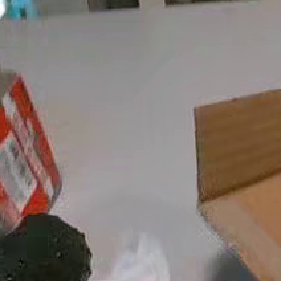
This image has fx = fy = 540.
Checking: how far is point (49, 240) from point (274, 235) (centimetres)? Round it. 9
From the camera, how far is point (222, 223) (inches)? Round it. 6
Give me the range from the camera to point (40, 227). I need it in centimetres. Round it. 9
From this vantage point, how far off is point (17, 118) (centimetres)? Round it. 24
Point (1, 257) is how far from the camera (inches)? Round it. 3
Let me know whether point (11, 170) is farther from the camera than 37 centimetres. Nope
